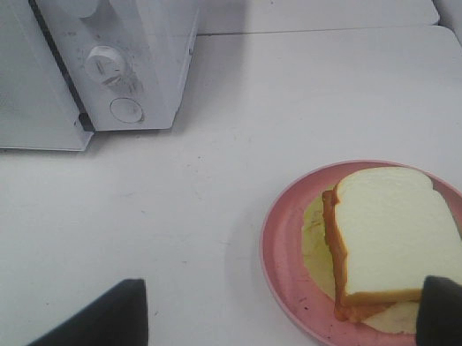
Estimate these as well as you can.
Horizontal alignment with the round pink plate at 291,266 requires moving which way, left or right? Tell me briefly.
Confirmed: right.
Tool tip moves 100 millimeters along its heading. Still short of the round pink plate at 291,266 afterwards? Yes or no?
Yes
